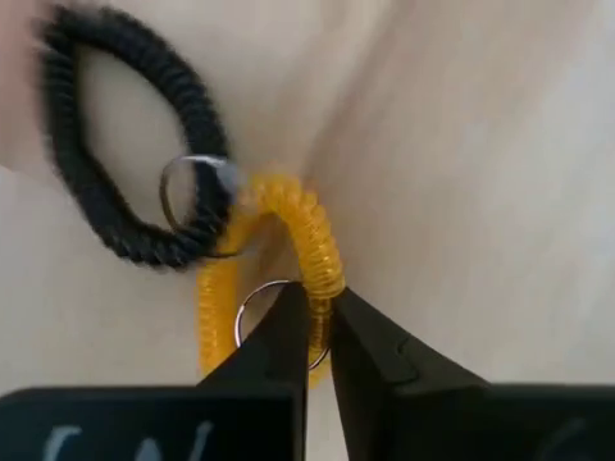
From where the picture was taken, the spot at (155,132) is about 10 cm away.
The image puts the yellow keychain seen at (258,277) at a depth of 11 cm.
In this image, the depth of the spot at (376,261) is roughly 11 cm.
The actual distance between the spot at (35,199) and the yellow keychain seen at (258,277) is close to 6 cm.
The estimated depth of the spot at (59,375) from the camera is 11 cm.
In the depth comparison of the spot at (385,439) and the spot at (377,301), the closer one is the spot at (385,439).
